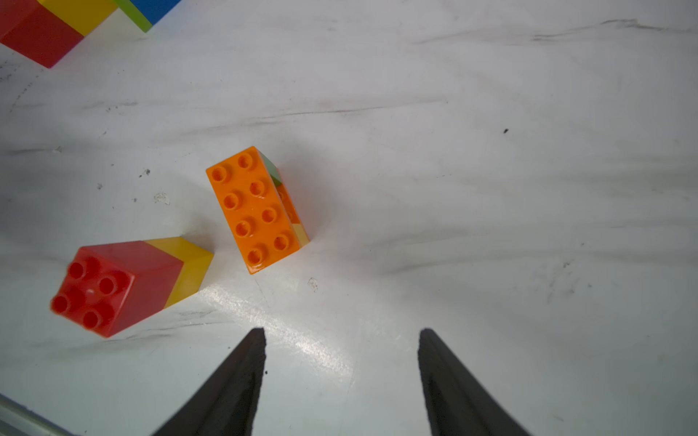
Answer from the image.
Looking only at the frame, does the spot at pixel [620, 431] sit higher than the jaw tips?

No

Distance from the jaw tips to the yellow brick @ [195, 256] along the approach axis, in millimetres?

About 78 mm

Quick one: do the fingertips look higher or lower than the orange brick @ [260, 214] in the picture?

Lower

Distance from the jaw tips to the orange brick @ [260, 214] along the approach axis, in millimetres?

About 59 mm

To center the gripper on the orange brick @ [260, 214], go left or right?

Left

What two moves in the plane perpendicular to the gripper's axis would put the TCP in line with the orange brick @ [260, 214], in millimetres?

Left: 46 mm and up: 24 mm

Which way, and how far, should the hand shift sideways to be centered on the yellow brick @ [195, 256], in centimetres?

Left: 10.5 cm

